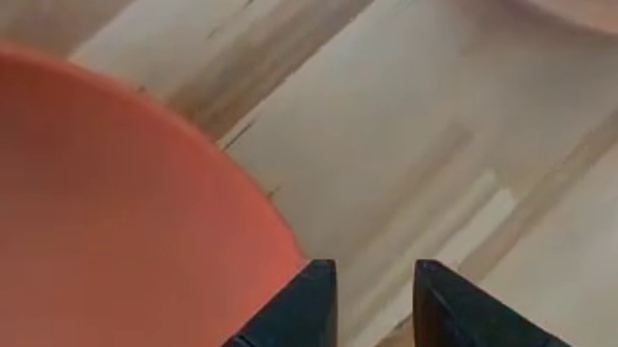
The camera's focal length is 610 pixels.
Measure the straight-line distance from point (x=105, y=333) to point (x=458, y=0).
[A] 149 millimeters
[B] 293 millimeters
A

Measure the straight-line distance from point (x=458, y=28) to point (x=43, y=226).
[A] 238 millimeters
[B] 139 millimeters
B

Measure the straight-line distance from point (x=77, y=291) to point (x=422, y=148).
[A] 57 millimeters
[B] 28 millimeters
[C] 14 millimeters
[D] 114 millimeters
D

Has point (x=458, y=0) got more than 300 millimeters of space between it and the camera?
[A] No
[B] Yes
A

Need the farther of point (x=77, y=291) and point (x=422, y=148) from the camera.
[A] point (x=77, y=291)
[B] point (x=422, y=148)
B

